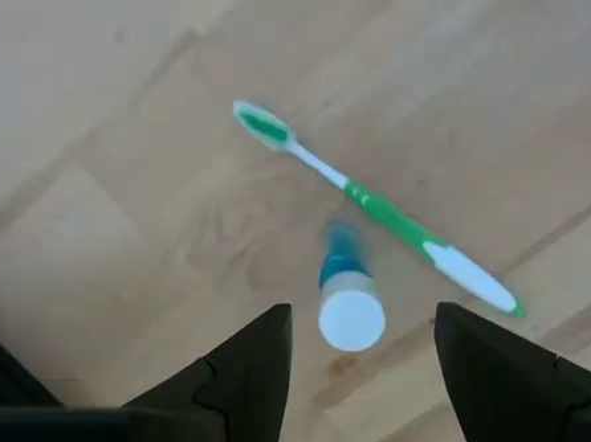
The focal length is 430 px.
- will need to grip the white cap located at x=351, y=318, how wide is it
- about 2.1 cm
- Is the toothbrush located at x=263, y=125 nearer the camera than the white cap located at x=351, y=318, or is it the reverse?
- the white cap
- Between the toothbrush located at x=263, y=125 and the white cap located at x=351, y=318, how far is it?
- about 10.2 cm
